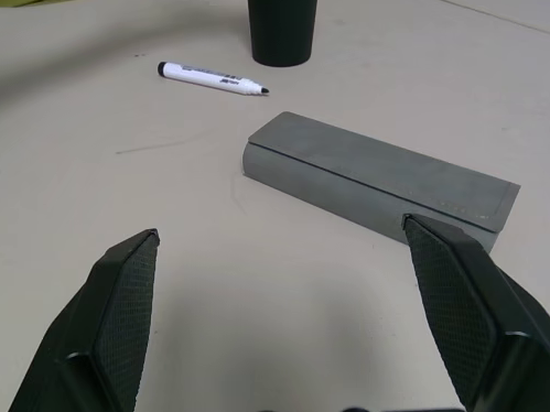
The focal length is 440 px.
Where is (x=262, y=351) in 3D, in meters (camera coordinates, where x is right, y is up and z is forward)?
(-0.006, -0.069, 0.204)

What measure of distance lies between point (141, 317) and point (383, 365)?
0.135 metres

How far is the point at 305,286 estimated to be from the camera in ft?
0.767

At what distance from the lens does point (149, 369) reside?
0.193 metres

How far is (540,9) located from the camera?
566 millimetres

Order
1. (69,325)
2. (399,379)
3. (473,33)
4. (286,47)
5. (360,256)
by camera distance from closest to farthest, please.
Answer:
(69,325), (399,379), (360,256), (286,47), (473,33)

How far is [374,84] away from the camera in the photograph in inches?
16.10

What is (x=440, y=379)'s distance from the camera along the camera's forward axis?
19.9cm

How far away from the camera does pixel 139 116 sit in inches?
13.94

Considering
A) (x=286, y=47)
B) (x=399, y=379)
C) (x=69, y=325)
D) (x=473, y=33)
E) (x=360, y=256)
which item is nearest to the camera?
(x=69, y=325)

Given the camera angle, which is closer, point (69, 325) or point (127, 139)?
point (69, 325)

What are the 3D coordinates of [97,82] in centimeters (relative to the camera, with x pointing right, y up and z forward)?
(-16.6, 11.6, 39.6)

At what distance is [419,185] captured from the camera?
24.2cm

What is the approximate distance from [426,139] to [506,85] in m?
0.137

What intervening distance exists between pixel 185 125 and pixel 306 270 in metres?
0.171

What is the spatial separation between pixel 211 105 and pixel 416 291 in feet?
0.758

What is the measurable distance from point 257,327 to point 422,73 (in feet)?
1.062

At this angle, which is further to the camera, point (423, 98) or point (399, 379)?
point (423, 98)

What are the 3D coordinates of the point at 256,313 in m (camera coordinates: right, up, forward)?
(-0.010, -0.055, 0.220)

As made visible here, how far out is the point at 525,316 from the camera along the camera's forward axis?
0.271ft

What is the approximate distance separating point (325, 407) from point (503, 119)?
297 millimetres

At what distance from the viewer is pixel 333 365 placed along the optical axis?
0.201 meters

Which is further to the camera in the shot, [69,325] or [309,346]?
[309,346]
